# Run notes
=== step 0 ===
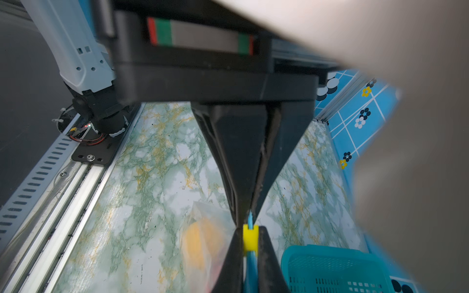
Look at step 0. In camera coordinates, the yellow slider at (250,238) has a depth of 8.6 centimetres.
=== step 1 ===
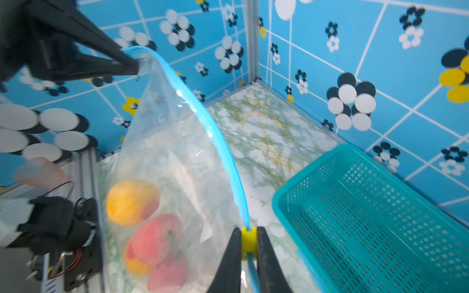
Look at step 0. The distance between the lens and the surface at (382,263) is 37.1 centimetres.
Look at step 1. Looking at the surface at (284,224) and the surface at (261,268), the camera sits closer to the surface at (261,268).
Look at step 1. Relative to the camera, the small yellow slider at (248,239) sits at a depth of 8.6 centimetres.
